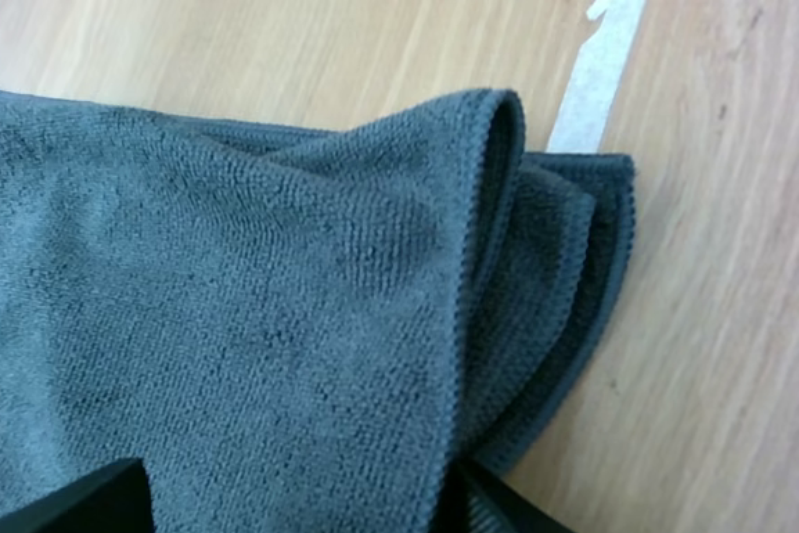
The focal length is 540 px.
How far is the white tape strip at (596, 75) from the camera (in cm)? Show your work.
Actual size ≈ 1.1 cm
Edge pixels: (574, 69), (618, 82)
Size in pixels = √((618 − 574)² + (82 − 69)²) = 46 px
Depth = focal length × actual size ÷ size in pixels = 540 × 1.1 ÷ 46 = 12.9 cm
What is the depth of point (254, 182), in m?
0.142
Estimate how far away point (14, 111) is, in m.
0.203
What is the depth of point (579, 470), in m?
0.114
